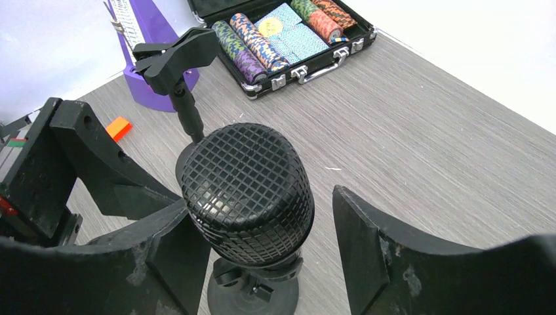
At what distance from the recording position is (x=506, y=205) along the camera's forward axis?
0.416 meters

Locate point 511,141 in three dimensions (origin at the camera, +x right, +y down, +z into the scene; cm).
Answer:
(38.9, -2.9, 47.2)

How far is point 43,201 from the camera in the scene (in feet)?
0.472

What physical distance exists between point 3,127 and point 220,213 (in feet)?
2.103

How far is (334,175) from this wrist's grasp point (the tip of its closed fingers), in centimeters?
30.7

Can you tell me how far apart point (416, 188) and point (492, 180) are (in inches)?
4.83

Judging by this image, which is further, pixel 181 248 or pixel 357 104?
pixel 357 104

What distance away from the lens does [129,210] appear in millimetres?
203

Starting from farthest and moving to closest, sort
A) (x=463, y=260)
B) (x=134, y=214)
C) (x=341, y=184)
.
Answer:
(x=341, y=184) → (x=134, y=214) → (x=463, y=260)

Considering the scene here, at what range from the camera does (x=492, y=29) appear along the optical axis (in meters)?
0.474

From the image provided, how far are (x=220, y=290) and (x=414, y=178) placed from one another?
0.324 meters

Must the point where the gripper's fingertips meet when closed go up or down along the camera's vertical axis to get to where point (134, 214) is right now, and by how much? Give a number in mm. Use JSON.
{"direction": "down", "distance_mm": 25}

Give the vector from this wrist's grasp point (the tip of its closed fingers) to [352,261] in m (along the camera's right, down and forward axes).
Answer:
(0.031, 0.023, -0.040)

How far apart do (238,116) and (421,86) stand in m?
0.349

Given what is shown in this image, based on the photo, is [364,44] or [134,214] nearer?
[134,214]

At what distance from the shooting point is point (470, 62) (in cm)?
53.0

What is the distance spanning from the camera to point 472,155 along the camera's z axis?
1.506ft

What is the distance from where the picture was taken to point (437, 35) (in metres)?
0.548

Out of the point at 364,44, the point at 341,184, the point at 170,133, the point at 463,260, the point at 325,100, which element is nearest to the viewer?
the point at 463,260

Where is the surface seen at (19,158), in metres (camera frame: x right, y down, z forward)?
(-0.120, 0.000, 0.130)

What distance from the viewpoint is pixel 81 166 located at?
0.166 m

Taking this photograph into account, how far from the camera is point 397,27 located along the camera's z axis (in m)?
0.598

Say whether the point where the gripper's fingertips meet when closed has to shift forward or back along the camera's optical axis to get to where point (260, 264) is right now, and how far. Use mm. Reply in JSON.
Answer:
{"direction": "back", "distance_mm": 46}

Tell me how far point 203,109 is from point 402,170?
353mm

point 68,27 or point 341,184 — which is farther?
point 68,27

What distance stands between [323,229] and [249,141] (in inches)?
13.11

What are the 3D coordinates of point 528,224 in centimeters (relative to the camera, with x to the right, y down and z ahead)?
(35.6, 9.4, 40.2)
